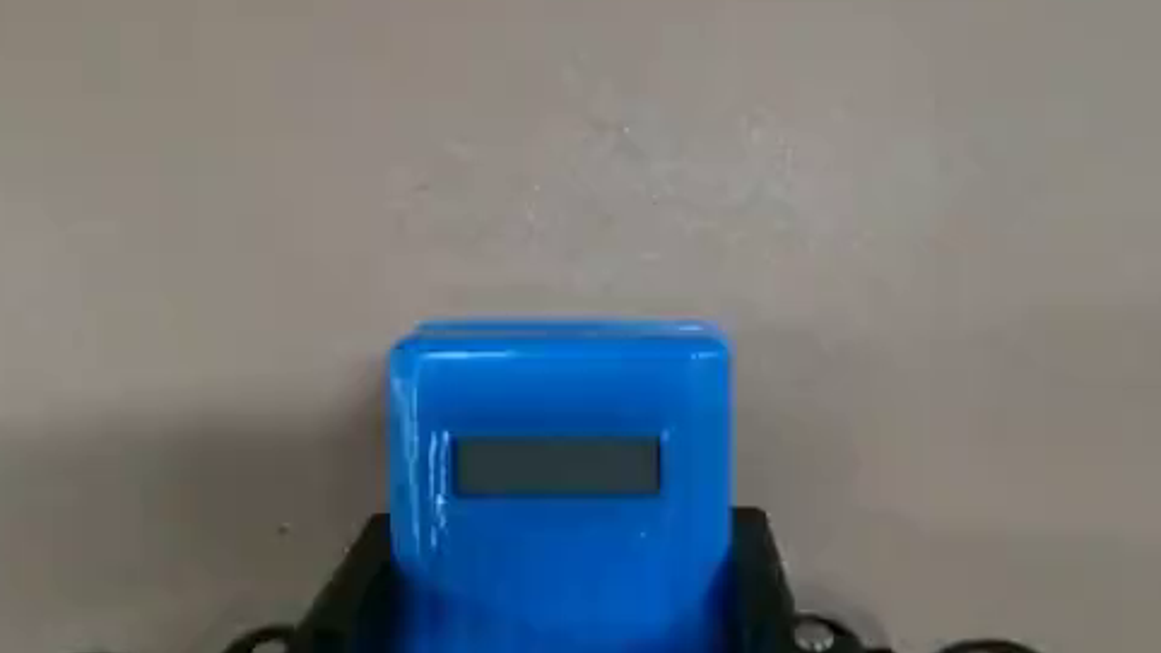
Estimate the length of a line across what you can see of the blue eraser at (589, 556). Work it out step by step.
True size ≈ 4.7 cm
Endpoints: (396, 556), (728, 556)
Apparent size = 728 - 396 = 332 px
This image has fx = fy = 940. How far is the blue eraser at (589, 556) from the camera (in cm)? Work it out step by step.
Depth = focal length × true size / apparent size = 940 × 4.7 / 332 = 13.3 cm
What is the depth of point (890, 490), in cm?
17.5
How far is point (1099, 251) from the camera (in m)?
0.184
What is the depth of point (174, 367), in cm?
16.8
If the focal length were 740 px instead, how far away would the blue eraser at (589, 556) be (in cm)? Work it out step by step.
Depth = focal length × true size / apparent size = 740 × 4.7 / 332 = 10.5 cm
